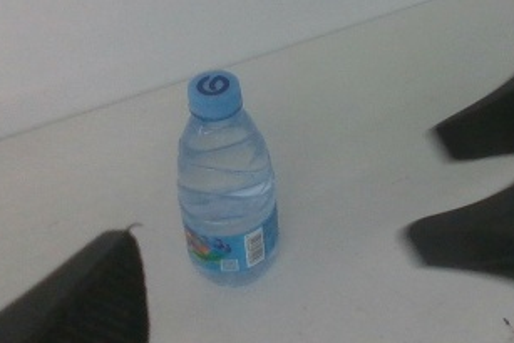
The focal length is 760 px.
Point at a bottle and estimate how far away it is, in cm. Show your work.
Location: (226, 193)
Edge pixels: (178, 182), (273, 174)
Apparent size = sqrt((273 - 178)^2 + (182 - 174)^2) = 95 px
True size ≈ 6.0 cm
Depth = focal length * true size / apparent size = 760 * 6.0 / 95 = 48.0 cm
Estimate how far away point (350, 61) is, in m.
0.73
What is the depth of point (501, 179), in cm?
61.0
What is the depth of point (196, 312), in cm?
52.0
